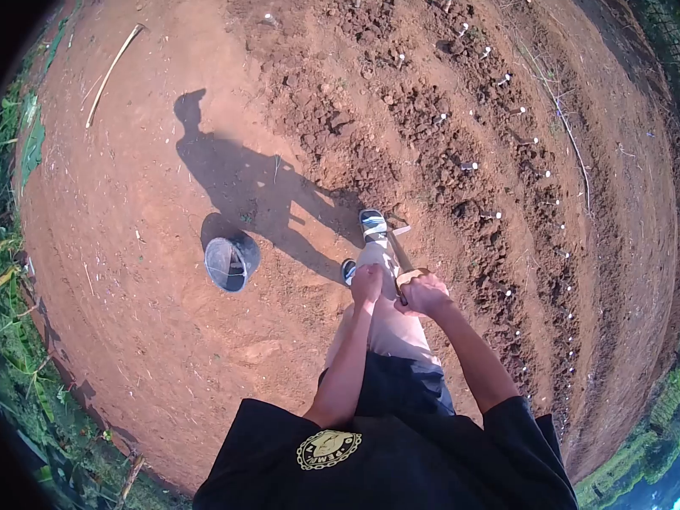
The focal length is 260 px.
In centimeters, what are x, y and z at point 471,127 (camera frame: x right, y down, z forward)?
(64.6, -65.2, 107.6)

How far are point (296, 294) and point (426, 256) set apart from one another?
753mm

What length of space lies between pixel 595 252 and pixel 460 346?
6.323 feet

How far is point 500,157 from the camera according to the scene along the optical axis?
1116 mm

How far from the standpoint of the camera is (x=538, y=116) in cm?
101.1

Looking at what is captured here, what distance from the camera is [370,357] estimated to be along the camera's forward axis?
0.535 metres

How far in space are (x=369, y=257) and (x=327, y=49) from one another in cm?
113.5

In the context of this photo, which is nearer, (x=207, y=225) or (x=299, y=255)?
(x=299, y=255)

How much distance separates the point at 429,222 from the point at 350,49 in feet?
3.265

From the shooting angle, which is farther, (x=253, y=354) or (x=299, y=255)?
(x=253, y=354)

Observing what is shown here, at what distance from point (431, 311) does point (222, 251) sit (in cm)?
135.2

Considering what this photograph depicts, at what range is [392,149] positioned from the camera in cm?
116.3

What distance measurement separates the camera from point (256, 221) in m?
1.348

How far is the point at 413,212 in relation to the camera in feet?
4.104

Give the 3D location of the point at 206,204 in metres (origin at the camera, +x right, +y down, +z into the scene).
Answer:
(-0.856, -0.318, 1.483)

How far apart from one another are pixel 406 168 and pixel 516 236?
0.729 metres

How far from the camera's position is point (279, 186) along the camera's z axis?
125.7cm

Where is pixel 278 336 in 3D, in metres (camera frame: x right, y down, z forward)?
(-0.439, 0.565, 1.727)

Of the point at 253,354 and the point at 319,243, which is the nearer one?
the point at 319,243

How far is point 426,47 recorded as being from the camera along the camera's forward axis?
0.981 metres

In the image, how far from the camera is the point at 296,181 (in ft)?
4.110
